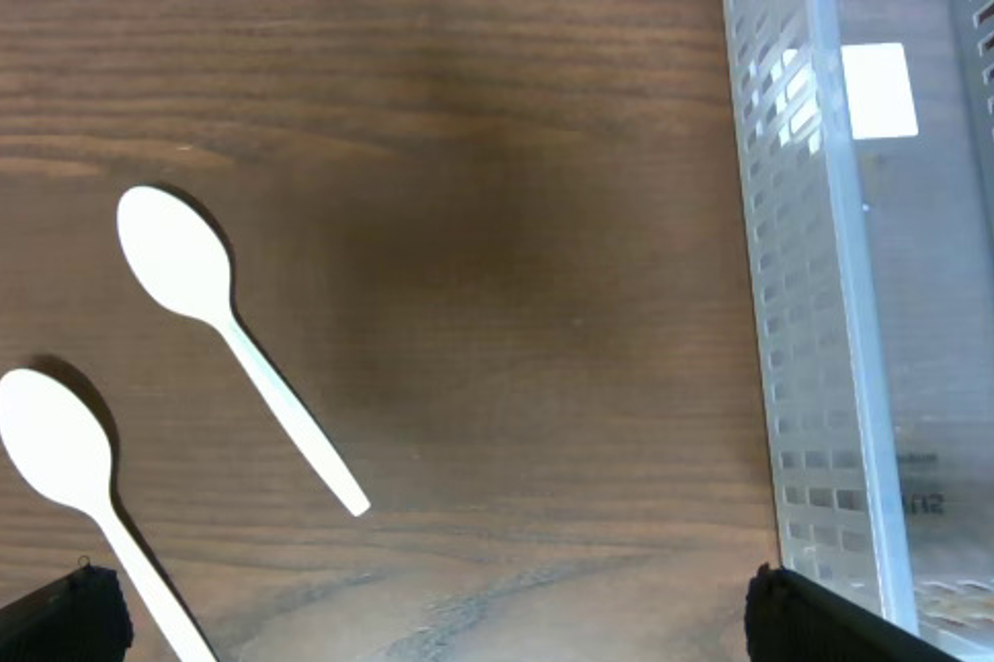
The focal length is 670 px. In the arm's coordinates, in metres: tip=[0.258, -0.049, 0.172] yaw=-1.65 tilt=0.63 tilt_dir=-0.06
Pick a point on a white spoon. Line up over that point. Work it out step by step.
White spoon: at (173, 249)
Going straight down, the gripper lands at: (430, 526)
Gap right in the image ≈ -0.114 m
Gap up in the image ≈ 0.118 m
Image right, in the arm's axes = (cos(yaw), sin(yaw)) = (cos(-1.65), sin(-1.65)) = (-0.079, -0.997)
Image up, in the arm's axes = (-sin(yaw), cos(yaw)) = (0.997, -0.079)
Move = gap right · image right + gap up · image up = -0.114 · (-0.079, -0.997) + 0.118 · (0.997, -0.079) = (0.127, 0.104) m
Goal = tip + move = (0.258, -0.049) + (0.127, 0.104) = (0.385, 0.055) m
Length of the move = √(0.127² + 0.104²) = 0.164 m
Already lined up (within 0.02 m)? 0.164 ≥ 0.02, so no
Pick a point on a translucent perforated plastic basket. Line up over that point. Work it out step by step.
Translucent perforated plastic basket: at (906, 95)
Going straight down, the gripper lands at: (430, 526)
Gap right in the image ≈ 0.213 m
Gap up in the image ≈ 0.190 m
Image right, in the arm's axes = (cos(yaw), sin(yaw)) = (cos(-1.65), sin(-1.65)) = (-0.079, -0.997)
Image up, in the arm's axes = (-sin(yaw), cos(yaw)) = (0.997, -0.079)
Move = gap right · image right + gap up · image up = 0.213 · (-0.079, -0.997) + 0.190 · (0.997, -0.079) = (0.173, -0.227) m
Goal = tip + move = (0.258, -0.049) + (0.173, -0.227) = (0.431, -0.276) m
Length of the move = √(0.173² + (-0.227)²) = 0.285 m
Already lined up (within 0.02 m)? 0.285 ≥ 0.02, so no
